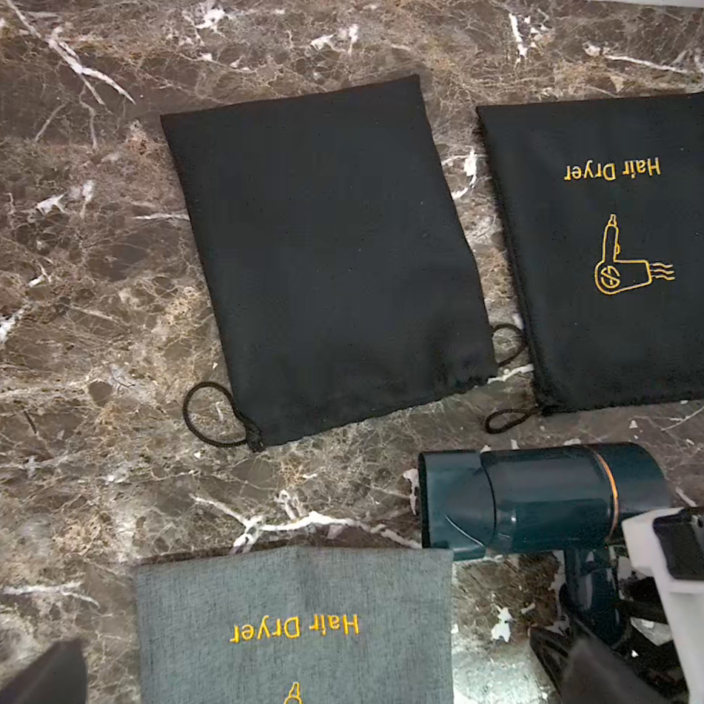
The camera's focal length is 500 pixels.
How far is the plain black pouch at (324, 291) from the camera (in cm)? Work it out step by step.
True size ≈ 23.8 cm
Opposite edges: (294, 98), (345, 423)
Size in pixels = √((345 − 294)² + (423 − 98)²) = 329 px
Distance from the camera = focal length × true size ÷ size in pixels = 500 × 23.8 ÷ 329 = 36.2 cm
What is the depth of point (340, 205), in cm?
37.9
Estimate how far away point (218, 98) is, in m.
0.395
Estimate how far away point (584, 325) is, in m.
0.401
